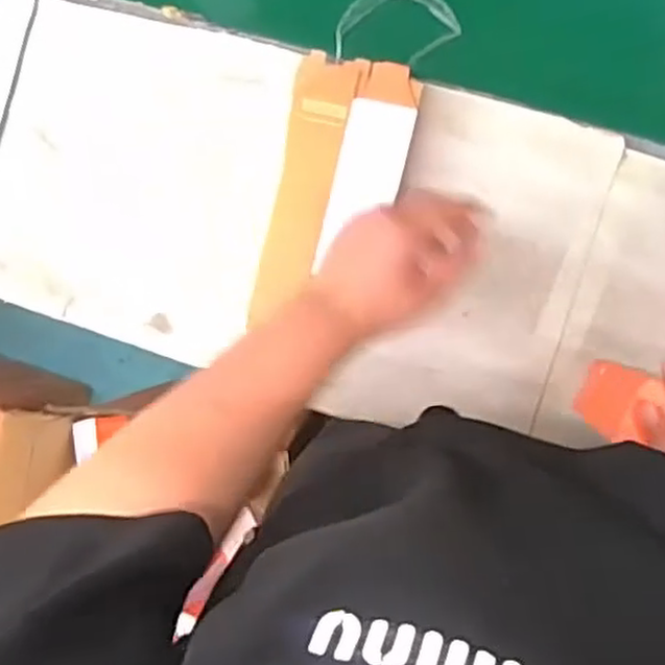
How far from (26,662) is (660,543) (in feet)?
0.886

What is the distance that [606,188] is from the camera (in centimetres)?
71.7

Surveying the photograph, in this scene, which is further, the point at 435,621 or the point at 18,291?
the point at 18,291

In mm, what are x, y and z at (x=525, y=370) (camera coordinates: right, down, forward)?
(189, 35, 748)

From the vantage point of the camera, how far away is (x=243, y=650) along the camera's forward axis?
239 millimetres

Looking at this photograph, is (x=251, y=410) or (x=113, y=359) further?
(x=113, y=359)

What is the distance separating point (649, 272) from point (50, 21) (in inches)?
27.22

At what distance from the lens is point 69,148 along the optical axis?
838 mm

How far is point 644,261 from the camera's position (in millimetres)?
722

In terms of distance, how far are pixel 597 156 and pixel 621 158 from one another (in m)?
0.022

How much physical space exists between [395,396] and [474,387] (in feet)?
0.260

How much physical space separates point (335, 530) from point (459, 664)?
8.8cm

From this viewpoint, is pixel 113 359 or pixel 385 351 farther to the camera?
pixel 113 359

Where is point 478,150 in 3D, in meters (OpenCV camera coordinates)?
(0.142, -0.178, 0.725)

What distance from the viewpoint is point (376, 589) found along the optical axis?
263mm

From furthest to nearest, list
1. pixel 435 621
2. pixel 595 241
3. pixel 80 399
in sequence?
pixel 80 399
pixel 595 241
pixel 435 621

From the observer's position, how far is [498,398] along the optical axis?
0.755 metres

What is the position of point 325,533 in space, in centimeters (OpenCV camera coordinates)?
(-0.3, 8.1, 31.2)

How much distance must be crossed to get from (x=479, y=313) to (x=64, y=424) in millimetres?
707

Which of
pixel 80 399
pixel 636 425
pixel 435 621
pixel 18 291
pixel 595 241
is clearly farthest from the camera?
pixel 80 399

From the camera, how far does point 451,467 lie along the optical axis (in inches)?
15.51

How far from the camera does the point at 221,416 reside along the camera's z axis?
1.557ft

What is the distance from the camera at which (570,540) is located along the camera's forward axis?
342mm
